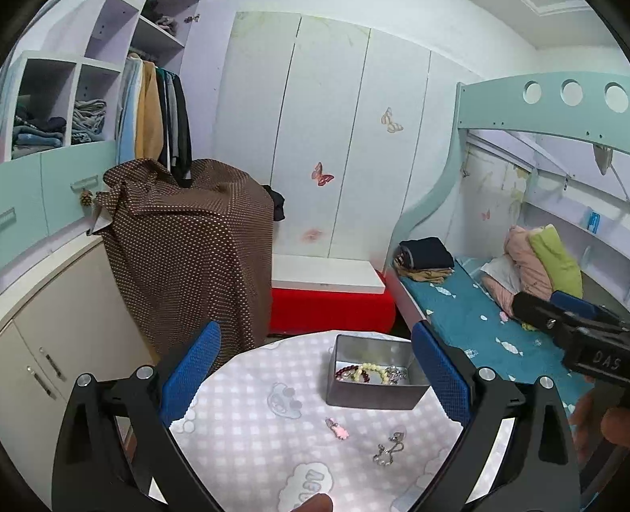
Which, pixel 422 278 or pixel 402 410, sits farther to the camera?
pixel 422 278

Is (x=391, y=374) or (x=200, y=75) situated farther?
(x=200, y=75)

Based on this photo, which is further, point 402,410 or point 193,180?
point 193,180

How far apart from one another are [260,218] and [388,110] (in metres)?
0.956

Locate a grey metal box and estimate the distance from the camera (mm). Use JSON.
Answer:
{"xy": [374, 391], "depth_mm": 292}

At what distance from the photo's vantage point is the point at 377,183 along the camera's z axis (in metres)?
1.343

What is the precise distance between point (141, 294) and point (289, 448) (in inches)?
29.17

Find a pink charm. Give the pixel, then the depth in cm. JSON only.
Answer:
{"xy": [338, 428], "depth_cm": 27.4}

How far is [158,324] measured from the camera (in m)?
0.751

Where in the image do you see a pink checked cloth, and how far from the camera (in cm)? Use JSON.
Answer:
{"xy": [251, 443], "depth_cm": 24.1}

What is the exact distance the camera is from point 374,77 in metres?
1.071

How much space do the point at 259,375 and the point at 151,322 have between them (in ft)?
2.174

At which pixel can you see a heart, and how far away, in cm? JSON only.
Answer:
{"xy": [390, 448], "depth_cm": 24.9}

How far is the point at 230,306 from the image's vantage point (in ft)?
2.219

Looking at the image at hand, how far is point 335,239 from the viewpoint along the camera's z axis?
1.474 metres

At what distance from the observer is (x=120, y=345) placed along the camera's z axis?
640mm

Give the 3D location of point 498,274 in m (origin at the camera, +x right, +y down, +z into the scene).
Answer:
(1.095, 0.116, 1.172)

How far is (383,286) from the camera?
126.5 centimetres

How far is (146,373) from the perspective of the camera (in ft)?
0.207

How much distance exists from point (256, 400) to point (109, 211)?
0.685 meters

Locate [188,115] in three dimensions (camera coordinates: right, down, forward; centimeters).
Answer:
(-66.2, -73.1, 100.3)

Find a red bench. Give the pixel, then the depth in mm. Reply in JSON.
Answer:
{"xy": [332, 304], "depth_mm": 1234}
